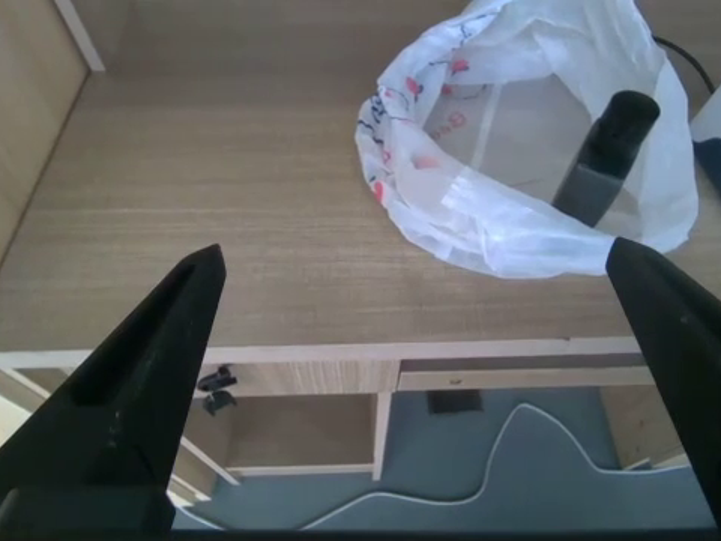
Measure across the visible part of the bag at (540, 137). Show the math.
Real span ≈ 25.8 cm
Edge pixels: (358, 147), (688, 130)
Apparent span = √((688 − 358)² + (147 − 130)²) = 330 px
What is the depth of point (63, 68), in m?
0.47
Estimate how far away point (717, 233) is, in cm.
42.9
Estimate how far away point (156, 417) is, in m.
0.09
